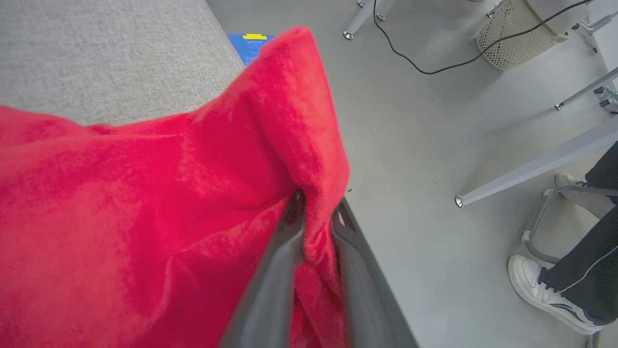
what is distance of the basket at 521,24 to the camera
Reply in plain English.
The camera is 84.8 cm from the basket at 521,24.
Tell me the distance between the basket at 521,24 and point 508,142. Reply in plain English.
approx 45.0 cm
What distance is there between point 453,227 and point 502,61? Reply in plain English.
About 81.2 cm apart.
What distance separates point 532,129 from the camera? Reply in plain English.
Approximately 95.6 cm.
Point 445,279 from point 512,245, distance? Reply in plain English.
Approximately 32.6 cm.
